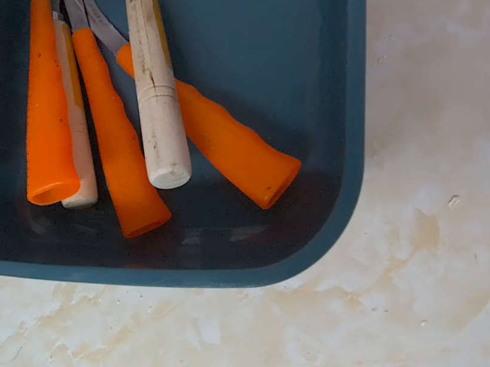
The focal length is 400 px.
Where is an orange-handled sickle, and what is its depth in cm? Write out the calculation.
Location: (261, 171)
Endpoints: (212, 163), (240, 123)
Size in pixels = √((240 - 212)² + (163 - 123)²) = 49 px
Physical size ≈ 2.7 cm
Distance = focal length · physical size / size in pixels = 400 · 2.7 / 49 = 22.0 cm
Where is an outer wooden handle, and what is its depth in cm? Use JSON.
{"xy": [161, 121], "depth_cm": 22.5}
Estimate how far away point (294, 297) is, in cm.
24.4
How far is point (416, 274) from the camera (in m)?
0.225
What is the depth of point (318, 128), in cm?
24.2
